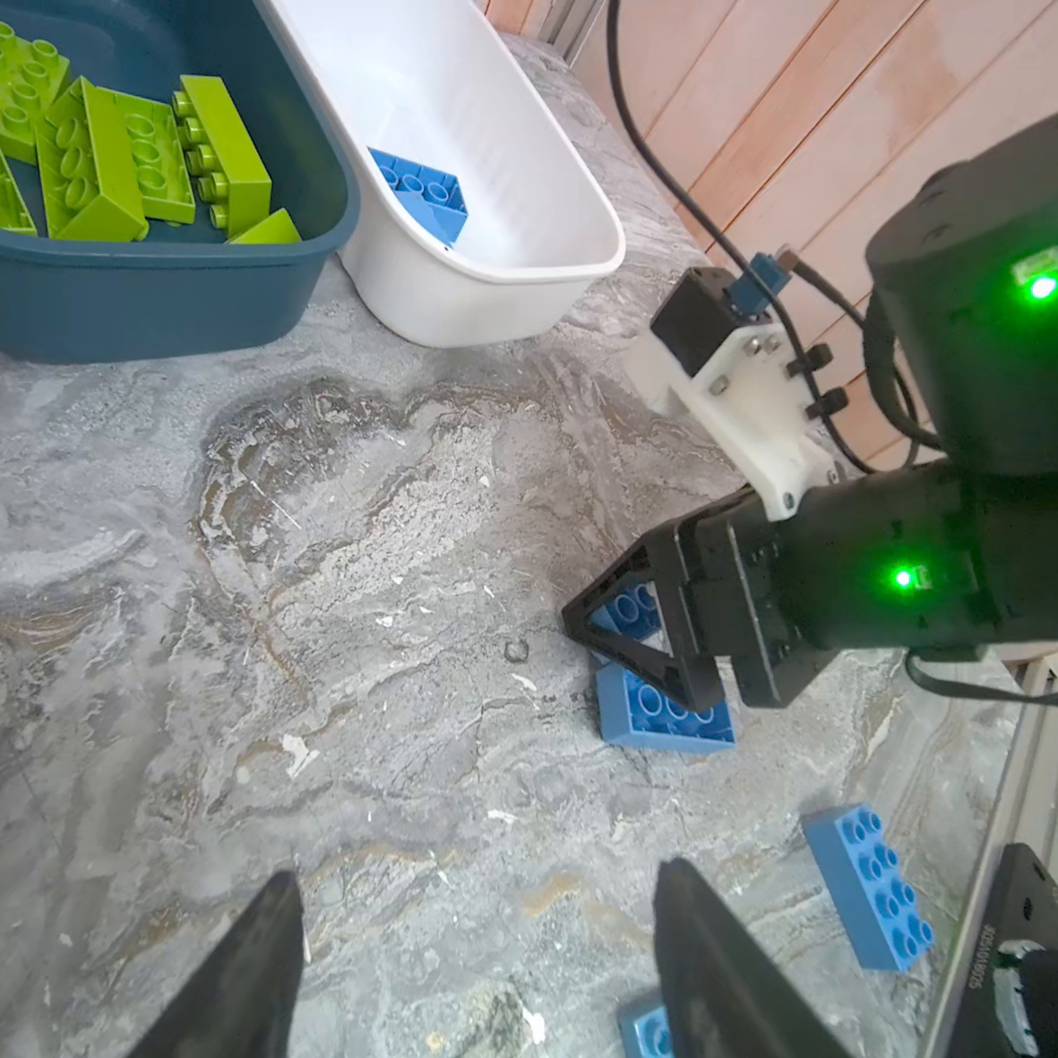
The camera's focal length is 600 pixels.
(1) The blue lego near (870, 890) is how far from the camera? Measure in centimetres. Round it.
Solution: 29 cm
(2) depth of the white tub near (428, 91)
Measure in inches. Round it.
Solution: 16 in
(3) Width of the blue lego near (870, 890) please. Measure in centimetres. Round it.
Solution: 4 cm
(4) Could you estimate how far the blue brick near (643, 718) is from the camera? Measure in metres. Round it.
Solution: 0.27 m
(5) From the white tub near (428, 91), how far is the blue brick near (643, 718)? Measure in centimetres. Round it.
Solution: 40 cm
